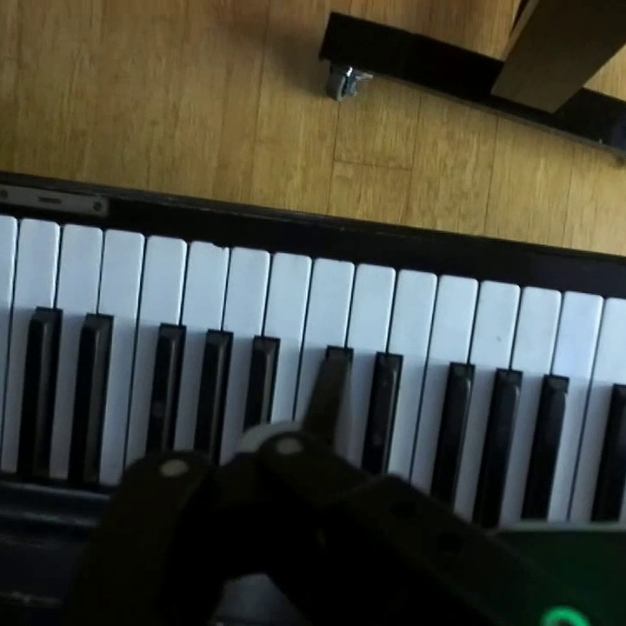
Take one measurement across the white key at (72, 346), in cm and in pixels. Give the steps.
True size ≈ 14.4 cm
Opposite edges: (59, 477), (84, 227)
Apparent size = √((84 - 59)² + (477 - 227)²) = 251 px
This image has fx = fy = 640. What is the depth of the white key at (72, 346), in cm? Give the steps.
Distance from the camera = focal length · true size / apparent size = 640 · 14.4 / 251 = 36.7 cm
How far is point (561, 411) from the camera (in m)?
0.36
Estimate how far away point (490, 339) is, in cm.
36.3
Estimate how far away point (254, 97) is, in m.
1.07
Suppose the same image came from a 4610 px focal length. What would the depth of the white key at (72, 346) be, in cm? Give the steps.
Distance from the camera = focal length · true size / apparent size = 4610 · 14.4 / 251 = 264.5 cm
